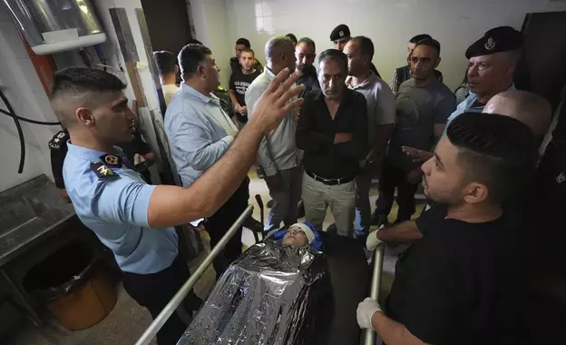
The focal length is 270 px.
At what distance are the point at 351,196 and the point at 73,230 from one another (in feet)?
7.22

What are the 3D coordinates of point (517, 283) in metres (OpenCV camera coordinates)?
(0.70, 0.33, 0.81)

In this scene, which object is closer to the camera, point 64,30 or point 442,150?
point 442,150

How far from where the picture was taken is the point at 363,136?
1936mm

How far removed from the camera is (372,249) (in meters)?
1.47

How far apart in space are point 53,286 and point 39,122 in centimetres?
120

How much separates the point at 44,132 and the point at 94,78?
1.55m

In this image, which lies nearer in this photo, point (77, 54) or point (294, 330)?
point (294, 330)

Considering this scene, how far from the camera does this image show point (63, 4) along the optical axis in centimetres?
178

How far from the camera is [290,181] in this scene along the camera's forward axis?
248 cm

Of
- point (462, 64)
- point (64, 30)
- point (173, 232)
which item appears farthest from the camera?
point (462, 64)

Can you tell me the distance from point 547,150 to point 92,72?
2212 mm

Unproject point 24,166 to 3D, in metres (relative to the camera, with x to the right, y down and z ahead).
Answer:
(-2.01, -0.05, 2.15)

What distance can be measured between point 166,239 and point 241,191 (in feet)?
2.88

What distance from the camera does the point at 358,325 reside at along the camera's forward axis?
1235mm

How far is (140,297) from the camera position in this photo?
1.47 meters

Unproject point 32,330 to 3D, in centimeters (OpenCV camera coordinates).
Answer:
(-191, 121, 210)

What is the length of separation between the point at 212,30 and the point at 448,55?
329 centimetres

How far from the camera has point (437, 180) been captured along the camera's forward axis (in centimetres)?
90

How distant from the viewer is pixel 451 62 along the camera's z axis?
3.64 metres

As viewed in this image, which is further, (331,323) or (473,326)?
(331,323)

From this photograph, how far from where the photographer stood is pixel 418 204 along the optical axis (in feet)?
10.6

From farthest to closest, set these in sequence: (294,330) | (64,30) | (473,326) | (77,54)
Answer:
(77,54) → (64,30) → (294,330) → (473,326)
